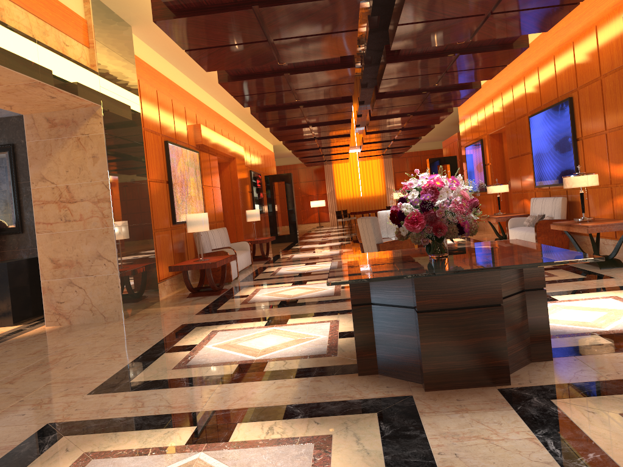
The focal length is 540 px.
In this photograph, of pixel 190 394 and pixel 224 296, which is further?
pixel 224 296

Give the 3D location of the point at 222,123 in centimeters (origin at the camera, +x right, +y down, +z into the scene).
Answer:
(-235, -234, 1429)

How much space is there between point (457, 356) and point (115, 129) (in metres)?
5.58

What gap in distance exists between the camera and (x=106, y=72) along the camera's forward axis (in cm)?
707

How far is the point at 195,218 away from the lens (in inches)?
321

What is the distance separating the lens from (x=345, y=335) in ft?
16.1

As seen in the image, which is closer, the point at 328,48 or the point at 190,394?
the point at 190,394

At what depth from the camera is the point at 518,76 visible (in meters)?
11.5

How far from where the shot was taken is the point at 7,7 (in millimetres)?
5180

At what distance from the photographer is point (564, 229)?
7622 millimetres

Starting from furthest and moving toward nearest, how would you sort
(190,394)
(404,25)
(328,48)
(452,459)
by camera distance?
(328,48)
(404,25)
(190,394)
(452,459)

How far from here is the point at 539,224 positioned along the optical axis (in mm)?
9109

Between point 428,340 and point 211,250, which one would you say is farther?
point 211,250

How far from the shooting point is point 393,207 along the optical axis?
13.2 feet

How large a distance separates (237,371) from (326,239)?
49.5ft

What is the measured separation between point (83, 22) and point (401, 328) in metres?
5.62

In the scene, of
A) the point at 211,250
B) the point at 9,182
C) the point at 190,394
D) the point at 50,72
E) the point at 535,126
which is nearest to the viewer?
the point at 190,394

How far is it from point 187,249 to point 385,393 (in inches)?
285

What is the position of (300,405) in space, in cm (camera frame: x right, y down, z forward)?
(-6, 118, 327)

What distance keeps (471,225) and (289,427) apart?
1875mm

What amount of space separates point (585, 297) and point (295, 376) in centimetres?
334

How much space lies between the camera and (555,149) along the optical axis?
31.9 ft

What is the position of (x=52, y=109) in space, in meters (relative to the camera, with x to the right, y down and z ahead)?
(-3.23, -1.29, 6.74)
